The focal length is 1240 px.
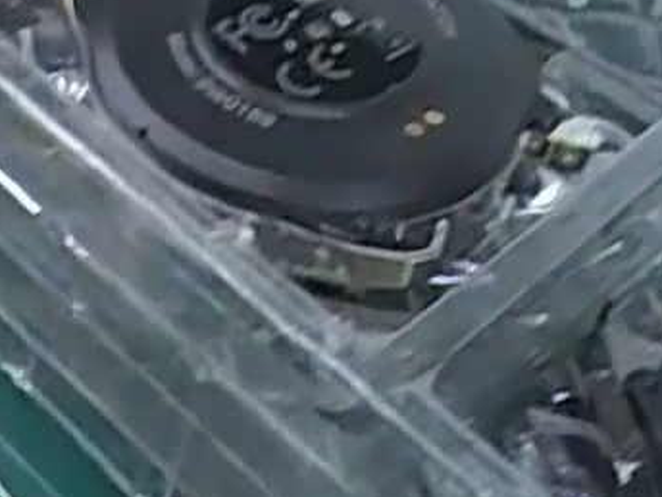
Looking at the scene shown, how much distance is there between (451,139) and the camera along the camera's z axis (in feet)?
0.384

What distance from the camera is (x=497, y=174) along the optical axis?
0.118 meters

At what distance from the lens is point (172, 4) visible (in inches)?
4.78

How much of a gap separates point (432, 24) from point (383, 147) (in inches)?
0.76

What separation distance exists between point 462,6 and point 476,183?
0.025m

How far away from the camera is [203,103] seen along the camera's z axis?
4.51 inches

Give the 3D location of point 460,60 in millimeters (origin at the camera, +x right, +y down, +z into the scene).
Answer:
(13, -19, 124)

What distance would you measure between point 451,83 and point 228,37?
2.2 centimetres

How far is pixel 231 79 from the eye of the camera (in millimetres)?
118

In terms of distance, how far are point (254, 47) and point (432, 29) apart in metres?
0.019

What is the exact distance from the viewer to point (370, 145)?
114 mm

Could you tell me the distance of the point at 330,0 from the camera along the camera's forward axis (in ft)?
0.410

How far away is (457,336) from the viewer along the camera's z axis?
0.107 metres

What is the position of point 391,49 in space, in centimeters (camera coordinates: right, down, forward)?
(0.6, -2.0, 12.2)

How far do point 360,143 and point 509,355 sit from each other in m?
0.023

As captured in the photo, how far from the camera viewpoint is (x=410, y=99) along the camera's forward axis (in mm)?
119

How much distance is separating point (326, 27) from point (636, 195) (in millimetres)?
34

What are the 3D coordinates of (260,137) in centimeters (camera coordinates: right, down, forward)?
(-0.6, -1.0, 11.3)
